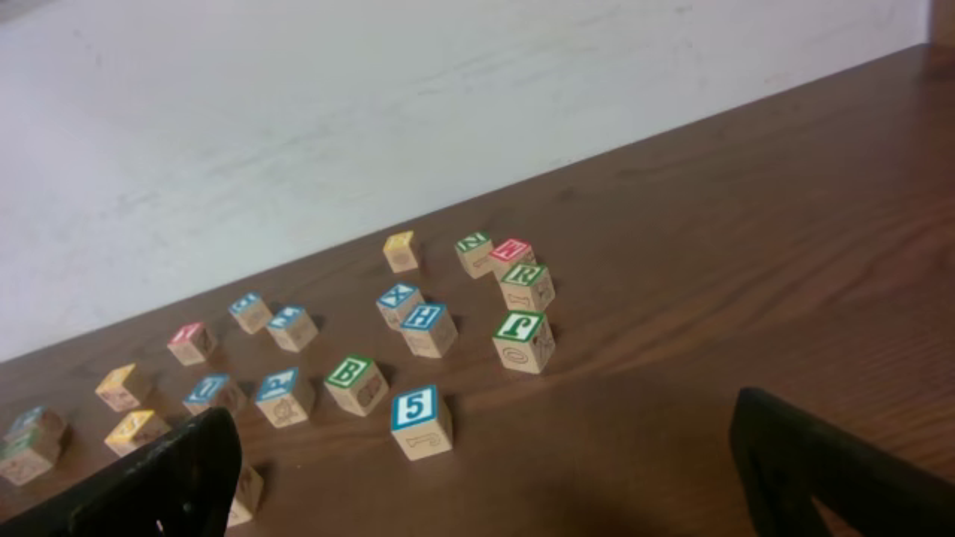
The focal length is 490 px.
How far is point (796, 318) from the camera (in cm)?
30.1
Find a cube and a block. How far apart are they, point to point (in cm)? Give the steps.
Cube: at (525, 343), depth ≈ 32.1 cm
Block: at (420, 409), depth ≈ 30.1 cm
Gap across the image ≈ 7.8 cm
Depth gap = 32.1 − 30.1 = 2.0 cm
Total distance = √(gap across the image² + depth gap²) = √(7.8² + 2.0²) = 8.1 cm
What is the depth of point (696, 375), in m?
0.291
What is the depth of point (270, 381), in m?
0.380
